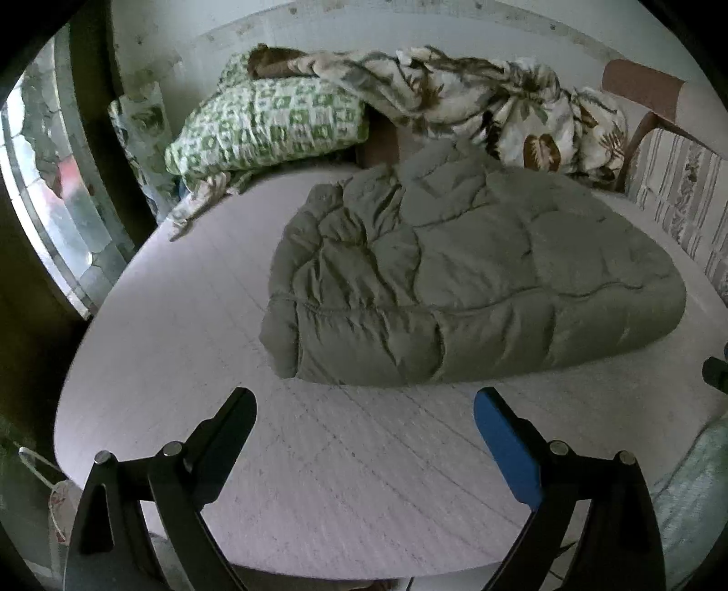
more distant of the grey-green quilted garment seen at <464, 282> / the green-and-white patterned pillow seen at <269, 127>: The green-and-white patterned pillow
farther item, pixel <338, 475> vs the pale bed sheet seen at <205, 364>: The pale bed sheet seen at <205, 364>
the pale bed sheet seen at <205, 364> / the green-and-white patterned pillow seen at <269, 127> distance: 50.0 centimeters
distant one of the leaf-print blanket seen at <478, 100>, pixel <499, 383>: The leaf-print blanket seen at <478, 100>
sensor-to-pixel <371, 129> distance: 55.9 centimeters
closer to camera (pixel <137, 297> vs pixel <486, 526>): Pixel <486, 526>
estimated depth of pixel <139, 312>: 33.7 centimeters
Euclidean the grey-green quilted garment seen at <464, 282>–the leaf-print blanket seen at <478, 100>: 61.3 centimeters
